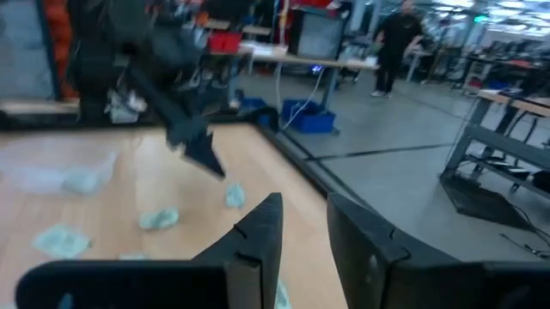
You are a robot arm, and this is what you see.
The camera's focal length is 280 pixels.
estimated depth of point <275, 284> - 9 cm.
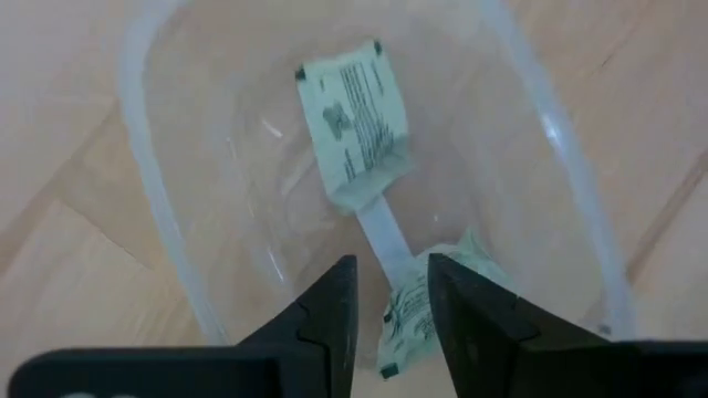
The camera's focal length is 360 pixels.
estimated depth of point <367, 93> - 12 cm.
